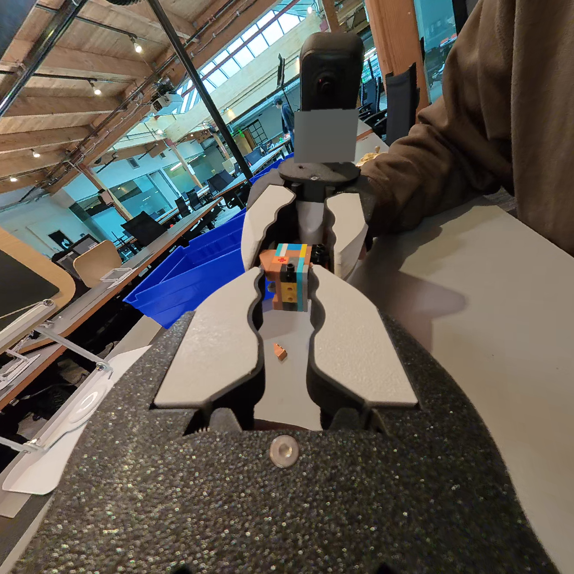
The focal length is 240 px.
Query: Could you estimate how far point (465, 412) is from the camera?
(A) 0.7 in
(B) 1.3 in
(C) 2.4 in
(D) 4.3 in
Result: C
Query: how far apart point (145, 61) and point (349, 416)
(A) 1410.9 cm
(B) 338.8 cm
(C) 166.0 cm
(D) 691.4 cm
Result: D
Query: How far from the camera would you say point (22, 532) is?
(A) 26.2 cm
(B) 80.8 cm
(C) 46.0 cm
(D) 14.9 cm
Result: A
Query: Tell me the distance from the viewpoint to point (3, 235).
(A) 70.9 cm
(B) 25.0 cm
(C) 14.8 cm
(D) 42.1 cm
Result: D
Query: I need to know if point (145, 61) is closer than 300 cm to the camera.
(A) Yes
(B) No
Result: B
